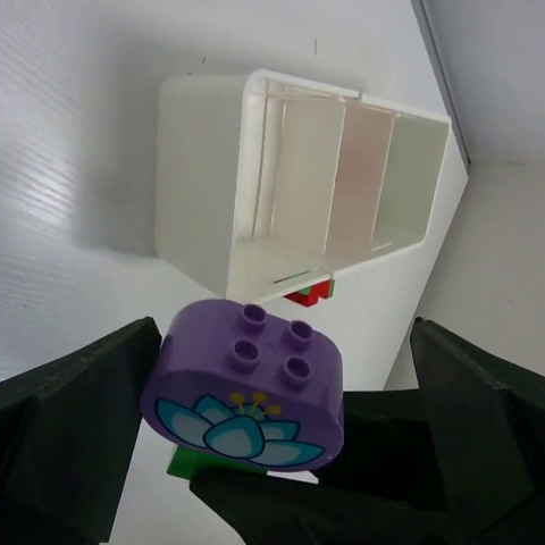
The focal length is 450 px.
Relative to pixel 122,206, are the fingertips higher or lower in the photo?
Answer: lower
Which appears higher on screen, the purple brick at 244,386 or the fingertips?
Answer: the fingertips
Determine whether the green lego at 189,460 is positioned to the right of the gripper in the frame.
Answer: no
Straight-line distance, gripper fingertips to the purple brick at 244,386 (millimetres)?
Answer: 33 mm
